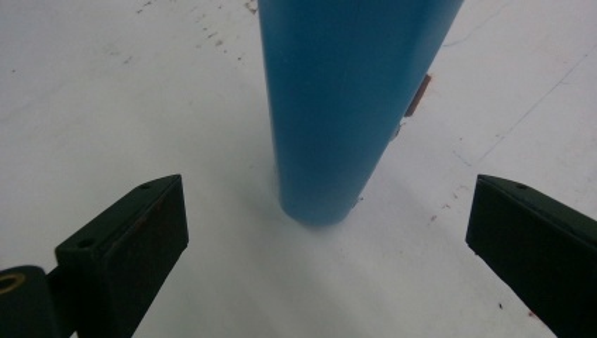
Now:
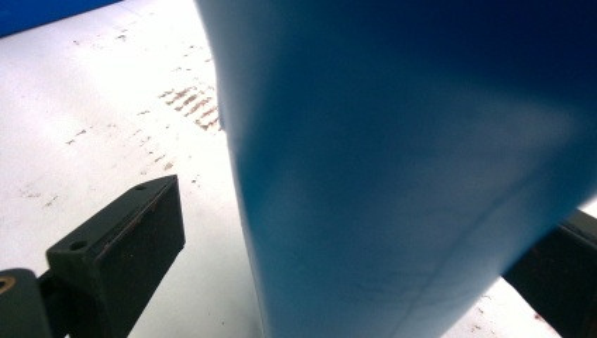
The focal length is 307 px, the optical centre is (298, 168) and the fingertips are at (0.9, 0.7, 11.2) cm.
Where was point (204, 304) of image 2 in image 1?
[238, 152]
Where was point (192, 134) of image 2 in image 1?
[241, 16]
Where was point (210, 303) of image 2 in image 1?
[242, 152]
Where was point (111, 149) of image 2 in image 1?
[172, 23]
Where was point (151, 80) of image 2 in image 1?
out of view
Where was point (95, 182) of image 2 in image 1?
[160, 49]
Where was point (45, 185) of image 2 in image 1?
[122, 46]
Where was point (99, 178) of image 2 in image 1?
[163, 45]
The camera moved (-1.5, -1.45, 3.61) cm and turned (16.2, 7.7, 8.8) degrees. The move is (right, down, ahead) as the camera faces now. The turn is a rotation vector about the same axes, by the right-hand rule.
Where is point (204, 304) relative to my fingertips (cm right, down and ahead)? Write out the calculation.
In image 1: (238, 152)
Lens distortion: small
Without the rotation = (238, 152) rotated by (-16.2, -7.7, -8.8) degrees = (196, 254)
Parallax in y = 254 - 304 = -50 px
Pixels from centre = 254 - 168 = 86 px
Depth = (focal length * move down - pixels from centre * move ahead) / parallax = (307 * (-1.45) - 86 * 3.61) / (-50) = (-445.15 - 310.46) / (-50) = -755.61 / (-50) = 15.1 cm
Right of the camera = (x - centre x) * depth / focal length = (204 - 298) * 15.1 / 307 = -4.6 cm
Down from the camera = (y - centre y) * depth / focal length = (304 - 168) * 15.1 / 307 = 6.7 cm
Offset = (right, down, depth) - fingertips = (-4.6, 6.7, 15.1) - (0.9, 0.7, 11.2) = (-5.5, 6.0, 3.9) cm
Between the fingers? no
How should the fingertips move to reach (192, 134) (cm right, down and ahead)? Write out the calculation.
In image 1: (241, 16)
Lens distortion: small
Without the rotation = (241, 16) rotated by (-16.2, -7.7, -8.8) degrees = (189, 122)
Parallax in y = 122 - 134 = -12 px
Pixels from centre = 122 - 168 = -46 px
Depth = (focal length * move down - pixels from centre * move ahead) / parallax = (307 * (-1.45) - (-46) * 3.61) / (-12) = (-445.15 - (-166.06)) / (-12) = -279.09 / (-12) = 23.3 cm
Right of the camera = (x - centre x) * depth / focal length = (192 - 298) * 23.3 / 307 = -8.0 cm
Down from the camera = (y - centre y) * depth / focal length = (134 - 168) * 23.3 / 307 = -2.6 cm
Offset = (right, down, depth) - fingertips = (-8.0, -2.6, 23.3) - (0.9, 0.7, 11.2) = (-8.9, -3.3, 12.1) cm
Between the fingers? no
